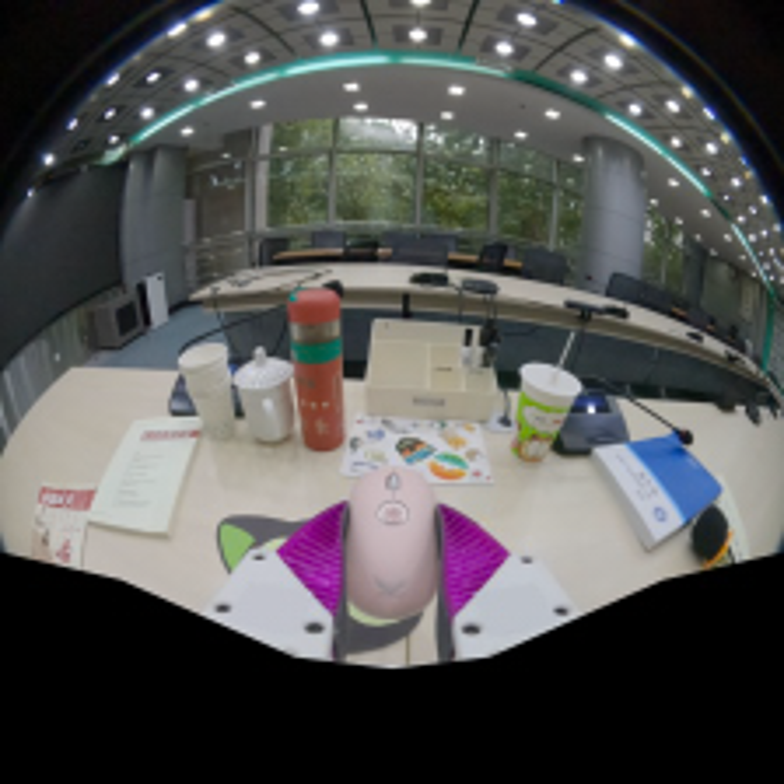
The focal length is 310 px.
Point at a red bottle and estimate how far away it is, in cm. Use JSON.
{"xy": [313, 313], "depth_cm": 33.7}
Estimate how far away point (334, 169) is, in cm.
379.9
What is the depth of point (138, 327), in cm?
293.0
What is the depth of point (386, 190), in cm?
406.8
